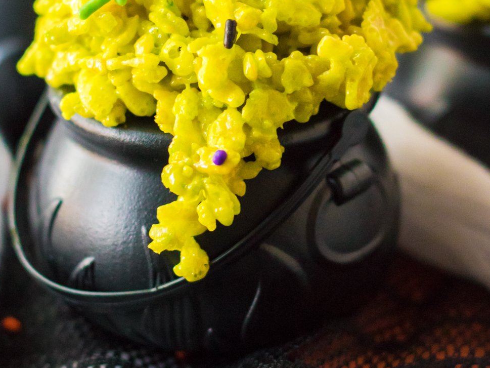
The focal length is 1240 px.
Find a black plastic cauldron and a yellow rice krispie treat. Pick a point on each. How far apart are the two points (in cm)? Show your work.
Black plastic cauldron: at (253, 258), depth ≈ 22.7 cm
Yellow rice krispie treat: at (216, 38), depth ≈ 21.8 cm
Offset across the image ≈ 4.1 cm
Depth offset = 22.7 − 21.8 = 0.9 cm
Distance = √(offset across the image² + depth offset²) = √(4.1² + 0.9²) = 4.2 cm
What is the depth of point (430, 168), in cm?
26.9
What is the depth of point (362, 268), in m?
0.240
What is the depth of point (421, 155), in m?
0.270
